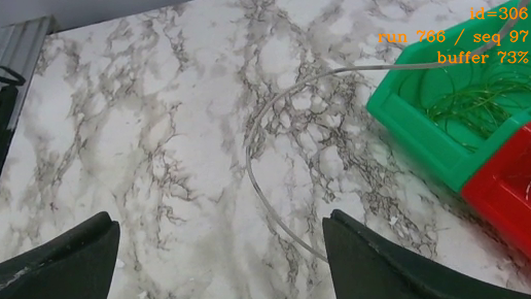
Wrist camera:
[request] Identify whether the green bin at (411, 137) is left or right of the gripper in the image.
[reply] right
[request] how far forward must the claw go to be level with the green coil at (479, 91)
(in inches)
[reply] 9.3
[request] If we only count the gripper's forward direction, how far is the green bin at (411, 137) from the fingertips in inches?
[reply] 6.5
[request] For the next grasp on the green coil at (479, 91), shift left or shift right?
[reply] right
